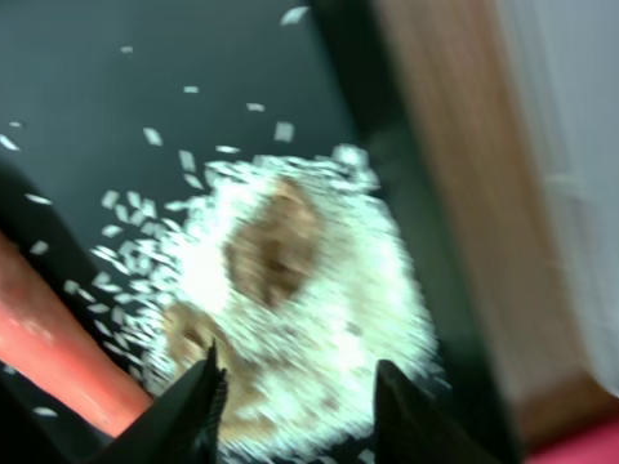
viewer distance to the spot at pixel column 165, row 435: 6.1 cm.
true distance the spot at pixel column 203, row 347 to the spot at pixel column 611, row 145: 18.3 cm.
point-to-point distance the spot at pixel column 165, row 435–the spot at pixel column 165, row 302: 11.1 cm.
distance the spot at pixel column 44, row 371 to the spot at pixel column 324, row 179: 11.9 cm.
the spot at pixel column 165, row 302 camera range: 16.5 cm.
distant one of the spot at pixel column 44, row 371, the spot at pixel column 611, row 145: The spot at pixel column 611, row 145.
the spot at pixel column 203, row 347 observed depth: 17.0 cm.
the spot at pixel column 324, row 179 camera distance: 15.9 cm.
